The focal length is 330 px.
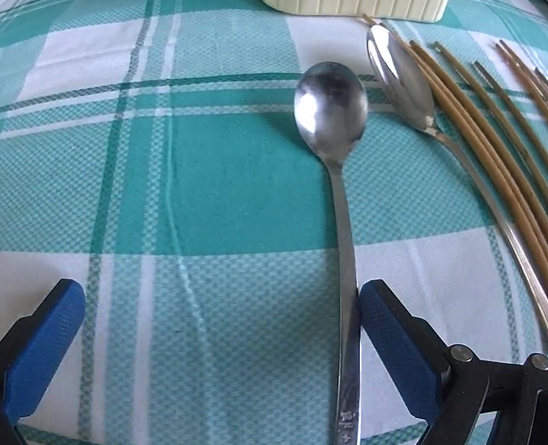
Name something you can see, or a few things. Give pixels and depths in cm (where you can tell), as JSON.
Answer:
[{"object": "bunched chopsticks", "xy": [505, 177]}, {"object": "checked tablecloth", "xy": [62, 156], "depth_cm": 13.3}]

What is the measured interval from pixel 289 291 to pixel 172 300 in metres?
0.042

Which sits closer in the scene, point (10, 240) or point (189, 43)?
point (10, 240)

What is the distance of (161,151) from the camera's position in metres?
0.139

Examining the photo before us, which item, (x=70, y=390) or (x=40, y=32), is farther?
(x=40, y=32)

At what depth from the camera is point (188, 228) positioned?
12.6 centimetres

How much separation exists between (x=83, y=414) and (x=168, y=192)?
0.096m

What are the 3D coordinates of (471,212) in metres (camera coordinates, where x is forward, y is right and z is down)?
(0.140, 0.097, -0.002)

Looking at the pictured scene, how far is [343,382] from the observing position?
0.106m

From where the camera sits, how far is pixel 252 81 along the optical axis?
16.1cm

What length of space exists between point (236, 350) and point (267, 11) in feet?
0.686

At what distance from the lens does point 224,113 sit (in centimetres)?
15.2

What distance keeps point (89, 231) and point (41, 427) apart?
8.6 cm

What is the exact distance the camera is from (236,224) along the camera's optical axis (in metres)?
0.128

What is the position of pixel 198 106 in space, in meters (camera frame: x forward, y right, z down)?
(0.152, -0.037, -0.057)

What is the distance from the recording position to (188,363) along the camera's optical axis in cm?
10.5

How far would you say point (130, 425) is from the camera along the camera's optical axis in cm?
9.2

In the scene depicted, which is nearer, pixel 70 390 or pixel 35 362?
pixel 35 362
